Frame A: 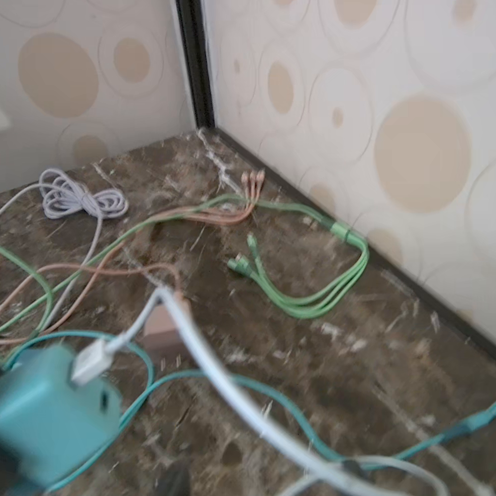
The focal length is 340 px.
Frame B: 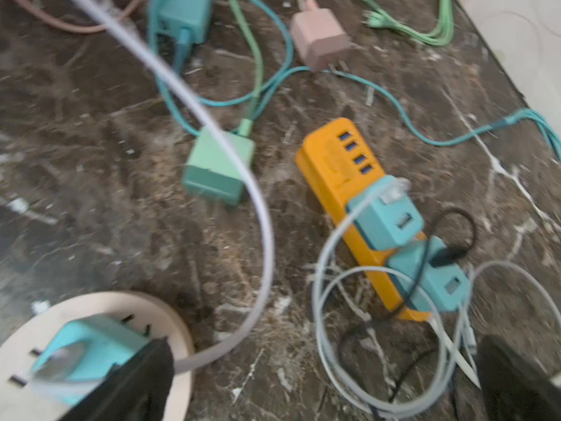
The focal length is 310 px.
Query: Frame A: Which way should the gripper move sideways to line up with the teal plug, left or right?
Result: left
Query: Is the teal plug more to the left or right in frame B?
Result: right
